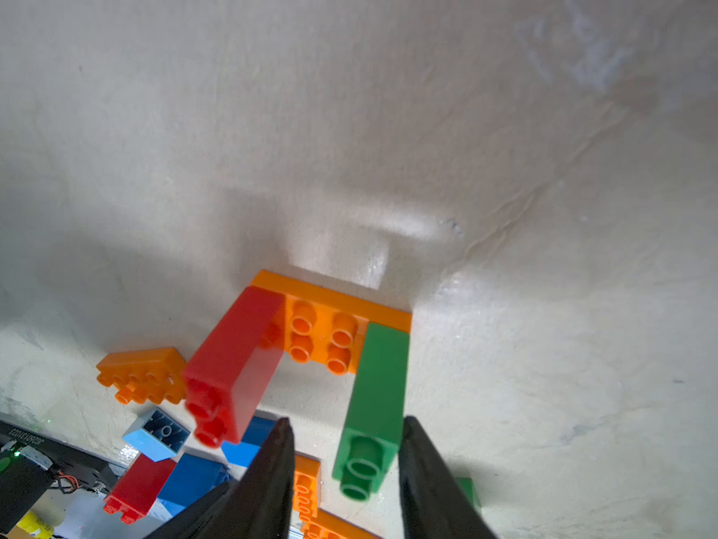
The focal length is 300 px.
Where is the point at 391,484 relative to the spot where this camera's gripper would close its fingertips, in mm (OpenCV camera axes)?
(24, 79, 102)

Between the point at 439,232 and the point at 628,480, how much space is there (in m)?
0.14

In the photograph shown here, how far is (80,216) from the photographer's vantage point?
0.13 m

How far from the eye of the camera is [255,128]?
0.09 m

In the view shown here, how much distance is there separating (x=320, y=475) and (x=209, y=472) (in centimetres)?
9.9

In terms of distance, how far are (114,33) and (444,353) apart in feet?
0.50

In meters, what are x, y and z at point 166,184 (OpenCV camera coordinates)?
(-0.074, -0.030, 0.112)

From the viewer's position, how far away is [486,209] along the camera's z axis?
0.09m

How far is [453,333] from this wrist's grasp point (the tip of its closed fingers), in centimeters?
5.4

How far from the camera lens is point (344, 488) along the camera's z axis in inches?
3.64

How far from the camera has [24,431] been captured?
33.2cm

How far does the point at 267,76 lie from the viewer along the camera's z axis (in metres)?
0.09

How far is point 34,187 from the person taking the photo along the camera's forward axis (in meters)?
0.13

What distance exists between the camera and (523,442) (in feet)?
0.48

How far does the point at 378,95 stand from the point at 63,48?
104mm

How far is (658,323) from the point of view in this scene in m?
0.10

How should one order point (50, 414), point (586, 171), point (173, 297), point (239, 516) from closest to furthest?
point (239, 516), point (586, 171), point (173, 297), point (50, 414)

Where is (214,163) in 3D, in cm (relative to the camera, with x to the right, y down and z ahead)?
(-5.1, -3.5, 10.3)

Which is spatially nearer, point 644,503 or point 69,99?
point 69,99

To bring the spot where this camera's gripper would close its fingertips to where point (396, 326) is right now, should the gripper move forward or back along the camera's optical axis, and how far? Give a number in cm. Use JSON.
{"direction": "forward", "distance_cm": 1.9}

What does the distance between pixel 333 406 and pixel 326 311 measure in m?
0.07

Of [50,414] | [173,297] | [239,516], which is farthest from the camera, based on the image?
[50,414]

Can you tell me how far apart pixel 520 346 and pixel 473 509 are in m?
0.07

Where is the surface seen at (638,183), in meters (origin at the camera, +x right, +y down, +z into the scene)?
(0.072, -0.021, 0.081)

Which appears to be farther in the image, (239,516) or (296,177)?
(296,177)

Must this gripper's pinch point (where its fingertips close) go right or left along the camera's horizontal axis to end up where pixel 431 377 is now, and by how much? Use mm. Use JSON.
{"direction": "right", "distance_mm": 35}

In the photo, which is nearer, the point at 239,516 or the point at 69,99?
the point at 239,516
